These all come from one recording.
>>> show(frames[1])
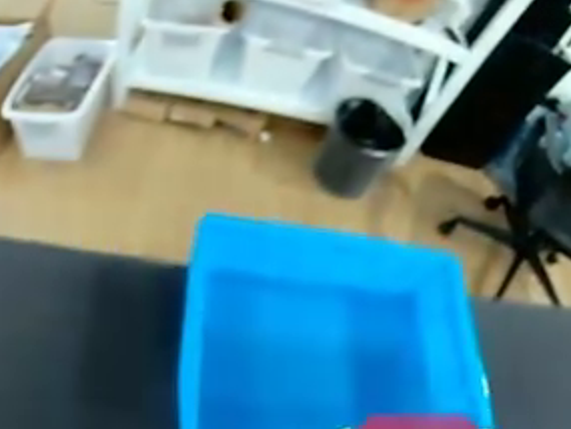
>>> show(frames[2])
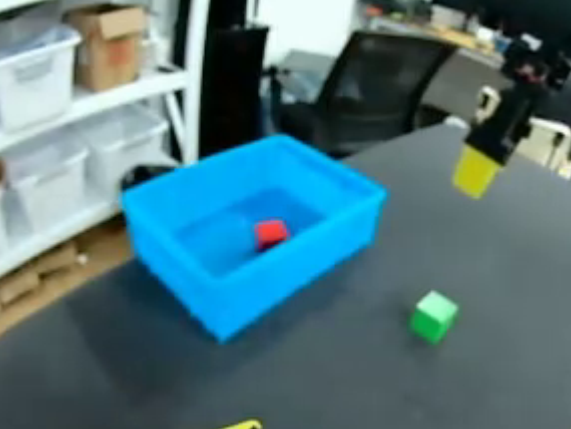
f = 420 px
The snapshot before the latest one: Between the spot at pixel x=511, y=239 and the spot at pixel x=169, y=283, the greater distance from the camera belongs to the spot at pixel x=511, y=239.
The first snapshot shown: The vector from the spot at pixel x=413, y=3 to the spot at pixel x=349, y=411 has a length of 45.7 in.
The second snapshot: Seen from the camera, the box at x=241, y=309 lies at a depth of 13.9 in.
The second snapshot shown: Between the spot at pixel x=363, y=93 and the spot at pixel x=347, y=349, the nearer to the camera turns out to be the spot at pixel x=347, y=349.
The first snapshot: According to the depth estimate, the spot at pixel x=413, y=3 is 43.7 in from the camera.
